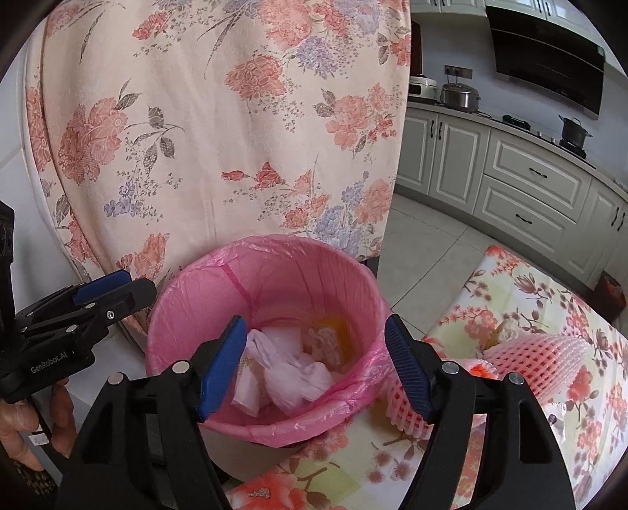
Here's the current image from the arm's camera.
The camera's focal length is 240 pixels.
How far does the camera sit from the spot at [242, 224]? 37.8 centimetres.
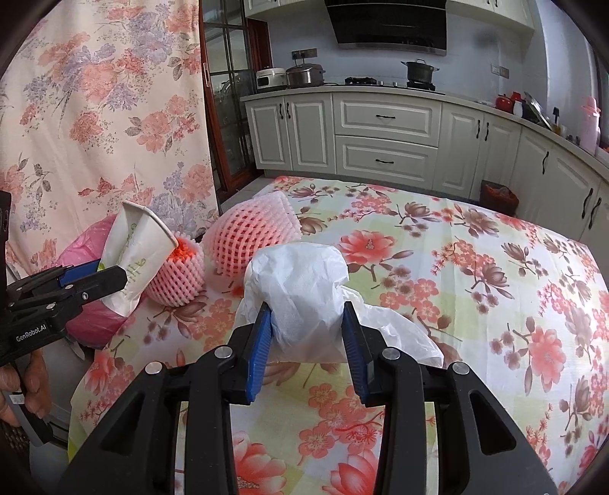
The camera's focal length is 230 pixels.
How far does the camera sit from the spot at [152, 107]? 42.4 centimetres.
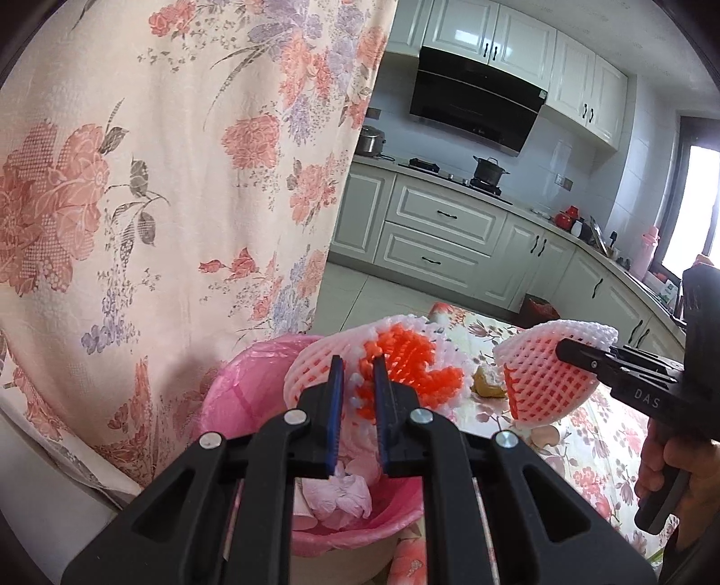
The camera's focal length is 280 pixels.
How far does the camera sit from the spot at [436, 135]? 181.6 centimetres.
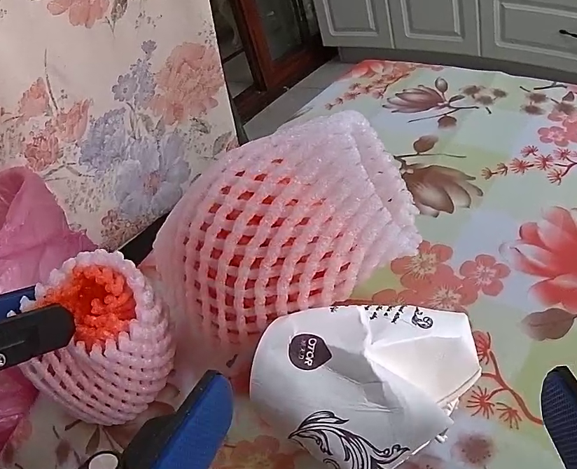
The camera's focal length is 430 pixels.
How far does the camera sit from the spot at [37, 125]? 44.5 centimetres.
